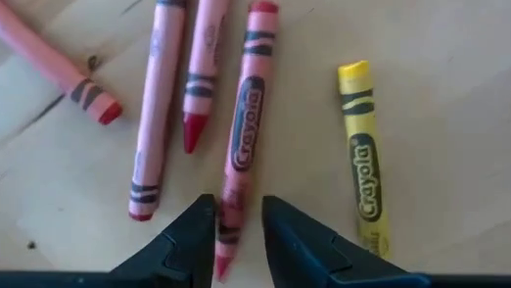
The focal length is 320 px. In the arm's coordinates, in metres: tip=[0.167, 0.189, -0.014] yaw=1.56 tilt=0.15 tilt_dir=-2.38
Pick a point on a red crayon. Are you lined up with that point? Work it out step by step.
Red crayon: at (243, 144)
Spot straight below the gripper: (243, 210)
Offset right in the picture ≈ 0.000 m
Offset up in the picture ≈ 0.024 m
Picture right, in the arm's axes = (cos(yaw), sin(yaw)) = (cos(1.56), sin(1.56)) = (0.011, 1.000)
Picture up, in the arm's axes = (-sin(yaw), cos(yaw)) = (-1.000, 0.011)
Move = offset right * picture right + offset up * picture up = 0.000 * (0.011, 1.000) + 0.024 * (-1.000, 0.011) = (-0.024, 0.000) m
Target = tip + move = (0.167, 0.189) + (-0.024, 0.000) = (0.143, 0.189) m
Distance to move = sqrt((-0.024)^2 + 0.000^2) = 0.024 m
Lined up (within 0.02 m)? 0.024 >= 0.02, so no
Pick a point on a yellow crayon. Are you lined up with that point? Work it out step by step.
Yellow crayon: at (364, 163)
Spot straight below the gripper: (243, 210)
Offset right in the picture ≈ 0.037 m
Offset up in the picture ≈ 0.019 m
Picture right, in the arm's axes = (cos(yaw), sin(yaw)) = (cos(1.56), sin(1.56)) = (0.011, 1.000)
Picture up, in the arm's axes = (-sin(yaw), cos(yaw)) = (-1.000, 0.011)
Move = offset right * picture right + offset up * picture up = 0.037 * (0.011, 1.000) + 0.019 * (-1.000, 0.011) = (-0.019, 0.037) m
Target = tip + move = (0.167, 0.189) + (-0.019, 0.037) = (0.148, 0.226) m
Distance to move = sqrt((-0.019)^2 + 0.037^2) = 0.042 m
Lined up (within 0.02 m)? 0.042 >= 0.02, so no
